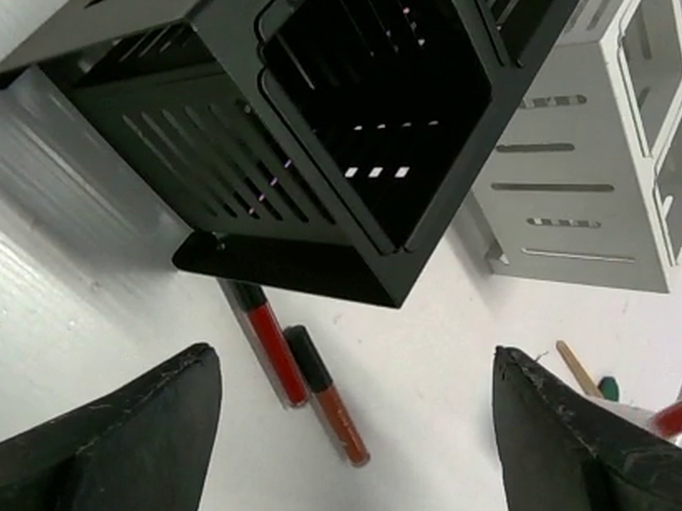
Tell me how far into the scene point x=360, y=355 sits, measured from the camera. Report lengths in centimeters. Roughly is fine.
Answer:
39
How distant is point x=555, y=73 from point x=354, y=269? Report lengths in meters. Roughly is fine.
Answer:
0.18
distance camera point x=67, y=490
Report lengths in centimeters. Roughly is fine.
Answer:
8
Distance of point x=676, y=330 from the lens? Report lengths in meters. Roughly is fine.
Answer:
0.84
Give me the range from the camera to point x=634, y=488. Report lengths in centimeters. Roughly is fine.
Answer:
7
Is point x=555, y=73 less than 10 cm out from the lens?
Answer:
No.
